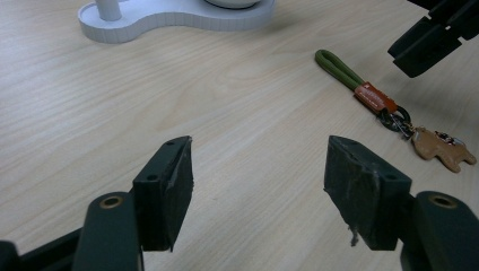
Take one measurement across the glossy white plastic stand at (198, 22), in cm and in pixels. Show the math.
True size: about 20.3 cm
Edge pixels: (80, 22), (267, 22)
Size in pixels = 267 - 80 = 187 px
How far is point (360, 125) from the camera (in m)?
0.224
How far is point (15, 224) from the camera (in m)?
0.131
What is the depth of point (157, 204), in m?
0.069
